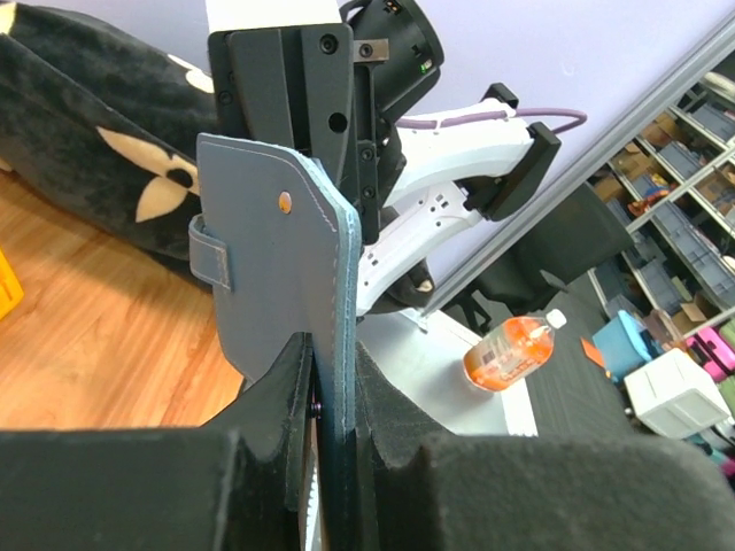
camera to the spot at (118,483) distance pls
31 millimetres
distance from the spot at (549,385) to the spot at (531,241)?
1070 millimetres
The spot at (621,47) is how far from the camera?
731 millimetres
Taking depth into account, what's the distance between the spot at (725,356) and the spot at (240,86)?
4430 millimetres
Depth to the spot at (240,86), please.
197 millimetres
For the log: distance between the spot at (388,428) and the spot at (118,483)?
54 millimetres
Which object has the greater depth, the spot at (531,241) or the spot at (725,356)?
the spot at (725,356)
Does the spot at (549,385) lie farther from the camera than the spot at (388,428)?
yes
